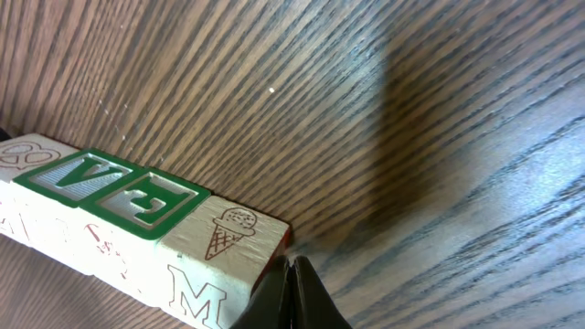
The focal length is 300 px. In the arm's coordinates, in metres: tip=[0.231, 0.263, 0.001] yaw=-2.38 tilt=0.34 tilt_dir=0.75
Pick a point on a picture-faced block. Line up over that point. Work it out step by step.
Picture-faced block: at (220, 246)
Spot straight below the gripper: (300, 248)
Error right in the picture: about -0.018 m
Error up in the picture: about 0.012 m
Picture right, in the arm's axes = (cos(yaw), sin(yaw)) = (cos(-2.38), sin(-2.38)) = (-0.724, -0.690)
Picture up, in the arm's axes = (-sin(yaw), cos(yaw)) = (0.690, -0.724)
Move = error right * picture right + error up * picture up = -0.018 * (-0.724, -0.690) + 0.012 * (0.690, -0.724) = (0.021, 0.004) m
Target = tip + move = (0.231, 0.263) + (0.021, 0.004) = (0.252, 0.267) m
Distance to move = sqrt(0.021^2 + 0.004^2) = 0.021 m
Lined up already (within 0.02 m)? 0.021 >= 0.02, so no
